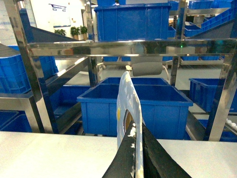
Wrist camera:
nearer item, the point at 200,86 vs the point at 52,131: The point at 52,131.
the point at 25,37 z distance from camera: 47.0 cm.
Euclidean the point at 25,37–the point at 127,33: 42.5 cm.
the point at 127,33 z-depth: 71.2 cm.
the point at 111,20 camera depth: 70.5 cm.
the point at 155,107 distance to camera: 60.7 cm.
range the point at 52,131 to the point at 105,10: 59.4 cm.
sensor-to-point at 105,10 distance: 69.5 cm.
